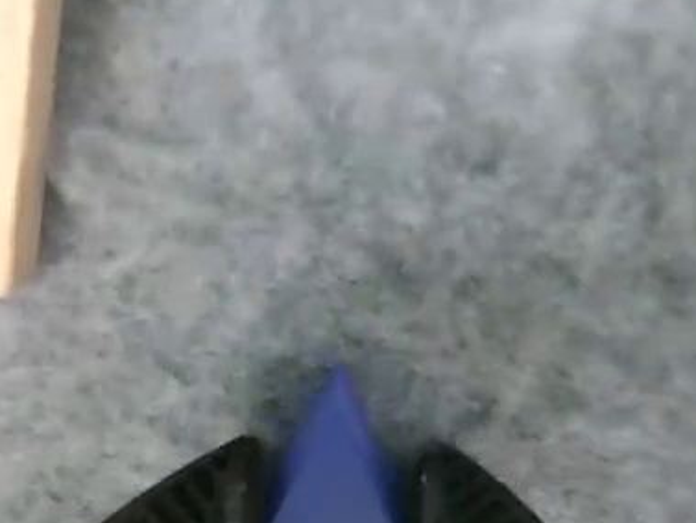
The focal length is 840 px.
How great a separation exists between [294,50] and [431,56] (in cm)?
1.6

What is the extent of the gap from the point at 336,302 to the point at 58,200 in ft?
0.13

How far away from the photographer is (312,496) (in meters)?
0.12

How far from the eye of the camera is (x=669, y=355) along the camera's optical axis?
11.9 centimetres

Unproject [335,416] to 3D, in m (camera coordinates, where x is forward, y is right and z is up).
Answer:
(0.114, -0.002, -0.021)

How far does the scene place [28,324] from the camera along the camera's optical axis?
111 millimetres

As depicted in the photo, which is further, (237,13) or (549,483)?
(549,483)

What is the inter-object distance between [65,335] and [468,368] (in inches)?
2.20

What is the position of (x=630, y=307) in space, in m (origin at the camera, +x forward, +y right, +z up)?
(0.116, 0.038, -0.006)

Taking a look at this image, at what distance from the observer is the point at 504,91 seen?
103mm

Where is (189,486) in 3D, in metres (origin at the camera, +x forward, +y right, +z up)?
(0.111, -0.022, -0.031)

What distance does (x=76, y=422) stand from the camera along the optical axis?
0.12m

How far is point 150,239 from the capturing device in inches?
4.25

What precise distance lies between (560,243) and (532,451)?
33 millimetres

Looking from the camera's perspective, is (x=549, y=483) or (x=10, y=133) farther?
(x=549, y=483)

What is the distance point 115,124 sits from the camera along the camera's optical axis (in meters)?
0.10

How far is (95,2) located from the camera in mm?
97

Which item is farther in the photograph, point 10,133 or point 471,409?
point 471,409

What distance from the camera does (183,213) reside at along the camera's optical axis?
0.11 m

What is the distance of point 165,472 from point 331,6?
6.9 cm

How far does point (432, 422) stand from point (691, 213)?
4.4 centimetres
